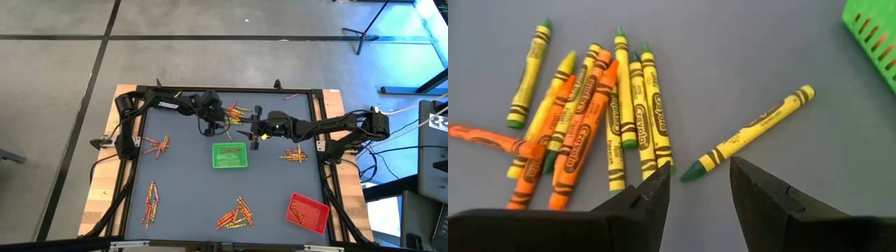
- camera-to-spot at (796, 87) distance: 0.138 m.
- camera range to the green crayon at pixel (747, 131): 0.125 m.
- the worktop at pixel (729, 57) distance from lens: 0.151 m.
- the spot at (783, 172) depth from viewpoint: 0.121 m.
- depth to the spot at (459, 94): 0.163 m.
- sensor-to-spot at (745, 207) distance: 0.083 m.
